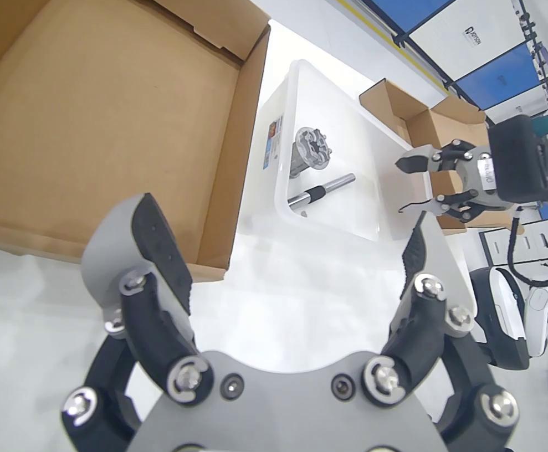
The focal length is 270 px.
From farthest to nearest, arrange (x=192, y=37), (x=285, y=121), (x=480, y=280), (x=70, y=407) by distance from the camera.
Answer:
(x=480, y=280) > (x=192, y=37) > (x=285, y=121) > (x=70, y=407)

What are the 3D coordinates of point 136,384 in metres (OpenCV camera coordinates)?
(-0.113, 0.130, 0.223)

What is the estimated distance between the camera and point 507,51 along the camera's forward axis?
2750 millimetres

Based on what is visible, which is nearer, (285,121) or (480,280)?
(285,121)

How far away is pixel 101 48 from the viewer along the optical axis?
259mm

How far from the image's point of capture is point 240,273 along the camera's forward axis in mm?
302

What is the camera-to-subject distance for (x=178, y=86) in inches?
11.94

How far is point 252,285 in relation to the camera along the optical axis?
30.8cm

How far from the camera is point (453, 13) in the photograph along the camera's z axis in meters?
2.315

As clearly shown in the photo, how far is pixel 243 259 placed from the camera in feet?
1.010

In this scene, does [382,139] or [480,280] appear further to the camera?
[480,280]

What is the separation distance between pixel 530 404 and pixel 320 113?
3.578 metres

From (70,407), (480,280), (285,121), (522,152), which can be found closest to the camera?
(70,407)

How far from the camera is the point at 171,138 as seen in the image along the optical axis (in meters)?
0.285

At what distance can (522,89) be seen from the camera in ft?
10.899

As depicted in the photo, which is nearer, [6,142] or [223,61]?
[6,142]

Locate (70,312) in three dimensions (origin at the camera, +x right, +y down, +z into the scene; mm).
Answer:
(-161, 69, 208)

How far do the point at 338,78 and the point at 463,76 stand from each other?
12.523 feet

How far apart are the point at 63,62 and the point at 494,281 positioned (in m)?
2.359

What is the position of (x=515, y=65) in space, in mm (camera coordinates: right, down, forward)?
(3052, -2004, 2943)

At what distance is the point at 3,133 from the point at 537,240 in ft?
11.823

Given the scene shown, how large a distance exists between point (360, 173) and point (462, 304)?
433 millimetres

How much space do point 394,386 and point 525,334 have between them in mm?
2536
